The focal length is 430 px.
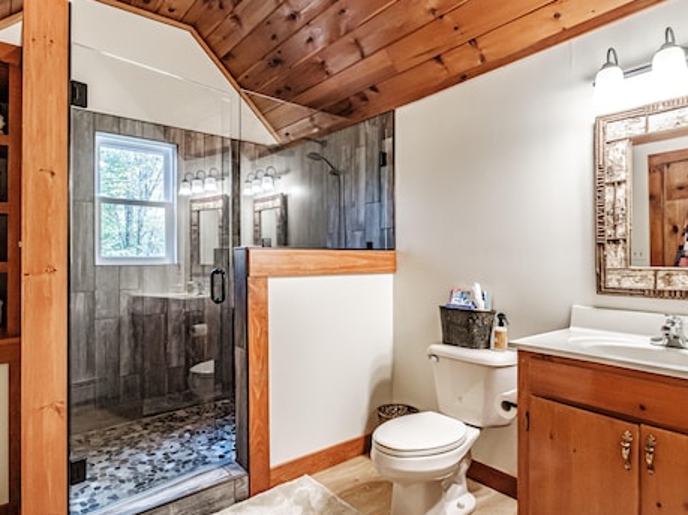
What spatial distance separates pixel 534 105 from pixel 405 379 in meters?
1.73

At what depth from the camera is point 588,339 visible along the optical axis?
1.75m

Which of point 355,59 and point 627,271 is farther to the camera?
point 355,59

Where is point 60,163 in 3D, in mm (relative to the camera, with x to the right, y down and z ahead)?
(-1080, -356, 1603)

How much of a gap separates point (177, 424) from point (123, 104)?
6.01ft

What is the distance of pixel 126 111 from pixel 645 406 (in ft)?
8.21

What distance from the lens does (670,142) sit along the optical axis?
1725 millimetres

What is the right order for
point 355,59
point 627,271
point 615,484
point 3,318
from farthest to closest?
point 355,59 → point 3,318 → point 627,271 → point 615,484

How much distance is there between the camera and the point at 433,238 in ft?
8.39

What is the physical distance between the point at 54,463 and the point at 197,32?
106 inches

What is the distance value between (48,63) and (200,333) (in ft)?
5.15

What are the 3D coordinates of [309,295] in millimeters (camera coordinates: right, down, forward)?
(-197, 215, 2400)

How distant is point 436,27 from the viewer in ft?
7.13

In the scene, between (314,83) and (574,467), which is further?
(314,83)

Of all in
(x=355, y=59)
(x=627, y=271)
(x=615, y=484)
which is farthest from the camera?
(x=355, y=59)

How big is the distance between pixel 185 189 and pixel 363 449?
74.0 inches

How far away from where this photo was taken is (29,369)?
5.06 ft

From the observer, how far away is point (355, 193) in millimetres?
2934

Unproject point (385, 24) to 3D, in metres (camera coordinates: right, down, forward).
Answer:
(0.22, -1.23, 2.27)

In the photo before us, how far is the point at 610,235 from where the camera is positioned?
1.86 meters

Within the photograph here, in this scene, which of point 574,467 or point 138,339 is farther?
point 138,339

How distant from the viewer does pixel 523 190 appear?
2136 mm

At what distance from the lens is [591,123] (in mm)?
1920
